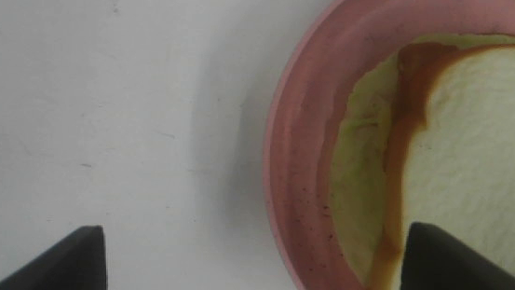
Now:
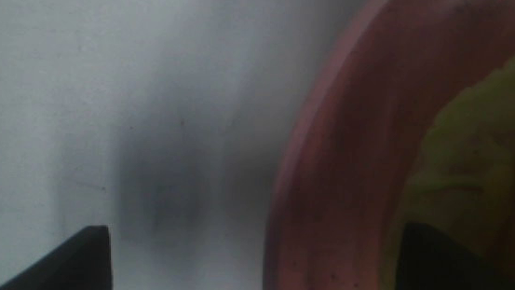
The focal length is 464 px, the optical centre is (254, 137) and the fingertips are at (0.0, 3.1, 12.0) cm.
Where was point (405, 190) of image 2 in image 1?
[340, 129]
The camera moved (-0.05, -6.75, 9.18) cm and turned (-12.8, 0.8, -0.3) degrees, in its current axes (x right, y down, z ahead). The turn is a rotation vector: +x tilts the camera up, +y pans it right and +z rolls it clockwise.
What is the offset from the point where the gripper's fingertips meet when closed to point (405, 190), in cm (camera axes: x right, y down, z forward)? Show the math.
In image 1: (340, 129)
Lens distortion: small
Corrected for the turn = (340, 129) rotated by (12.8, -0.8, 0.3) degrees = (336, 24)
Parallax in y = 24 − 190 = -166 px
Pixels from centre = 24 − 137 = -113 px
Depth = (focal length × move down − pixels from centre × move ahead) ÷ parallax = (464 × (-6.75) − (-113) × 9.18) ÷ (-166) = (-3132 − (-1037.34)) ÷ (-166) = -2094.66 ÷ (-166) = 12.6 cm
Right of the camera = (x − centre x) × depth ÷ focal length = (405 − 254) × 12.6 ÷ 464 = 4.1 cm
Down from the camera = (y − centre y) × depth ÷ focal length = (190 − 137) × 12.6 ÷ 464 = 1.4 cm
From the fingertips = (right, down, depth) − fingertips = (4.1, 1.4, 12.6) − (0.0, 3.1, 12.0) = (4.1, -1.7, 0.6) cm
Would the fingertips close on that exact spot? maybe
